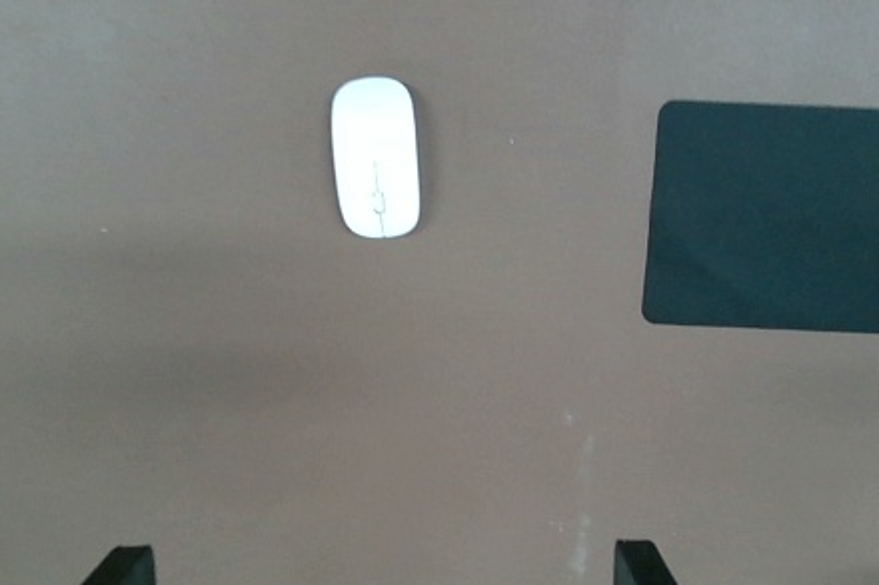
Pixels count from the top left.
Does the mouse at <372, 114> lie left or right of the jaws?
It's left for the mouse at <372, 114>.
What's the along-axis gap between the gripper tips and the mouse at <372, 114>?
Close to 0.391 m.
